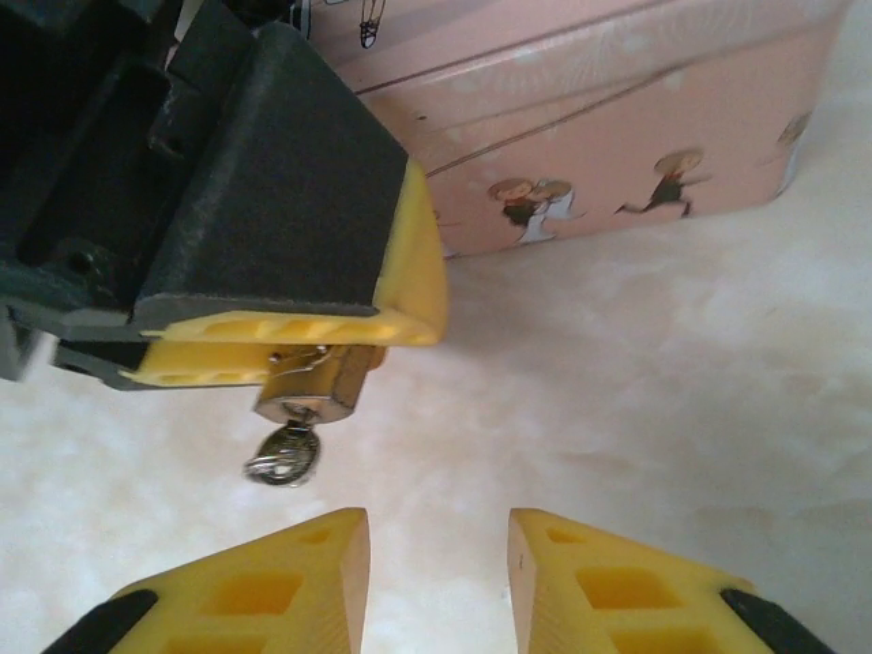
Tell me: right or left, which way does the key have to move to be centred across the width of the photo? Return JSON.

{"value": "right"}

At a 3 cm opening, is the key too wide for the gripper fingers? Return JSON.

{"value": false}

Could you work out how the padlock near (319, 384) must move to reach the key near (284, 454), in terms of the camera's left/right, up/down and forward/back? Answer in cm. Positive means right and up and forward. Return JSON.

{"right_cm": -0.8, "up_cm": -1.5, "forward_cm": -0.1}

